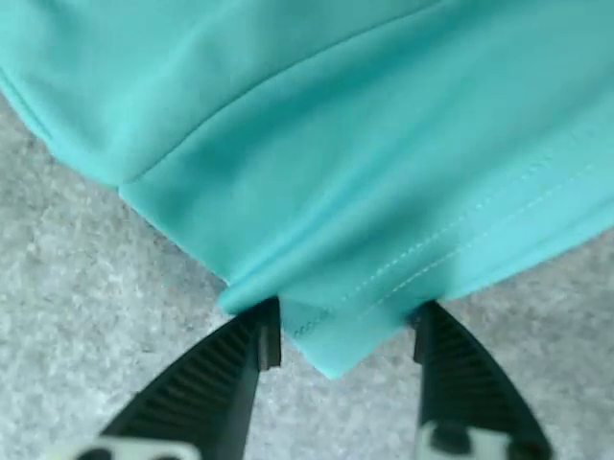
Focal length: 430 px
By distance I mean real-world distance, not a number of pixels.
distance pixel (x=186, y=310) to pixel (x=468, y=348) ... 77 mm
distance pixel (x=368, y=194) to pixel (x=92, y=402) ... 113 mm
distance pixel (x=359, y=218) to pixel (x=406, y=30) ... 44 mm
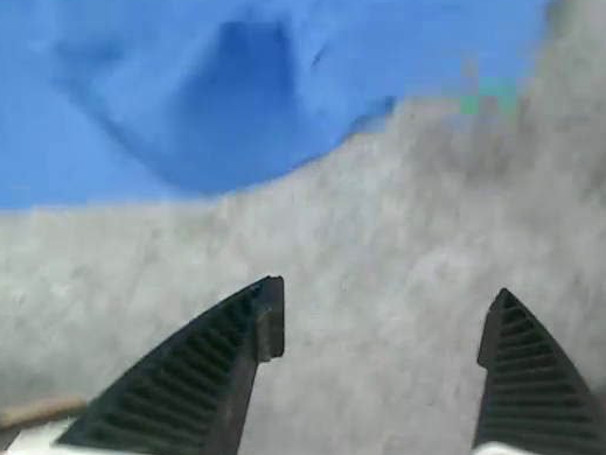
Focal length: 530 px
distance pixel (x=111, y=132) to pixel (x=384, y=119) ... 94 mm
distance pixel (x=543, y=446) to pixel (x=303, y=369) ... 155 mm
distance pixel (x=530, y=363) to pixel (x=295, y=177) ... 109 mm
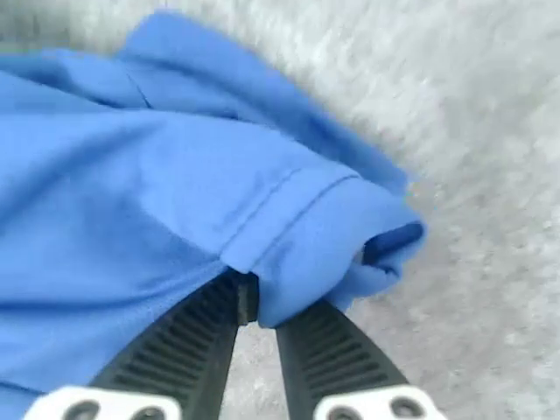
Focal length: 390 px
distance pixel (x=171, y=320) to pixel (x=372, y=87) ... 104 mm
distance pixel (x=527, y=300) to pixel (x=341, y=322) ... 110 mm
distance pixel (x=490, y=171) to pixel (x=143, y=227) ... 132 mm
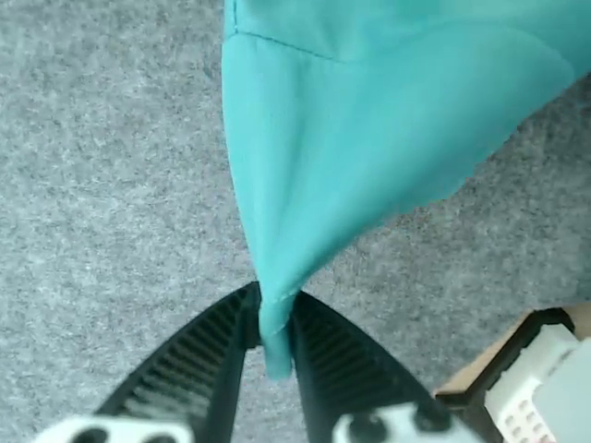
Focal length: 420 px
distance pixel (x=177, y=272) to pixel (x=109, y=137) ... 67 mm
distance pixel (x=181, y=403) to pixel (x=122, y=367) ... 157 mm
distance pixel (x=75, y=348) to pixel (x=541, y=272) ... 228 mm
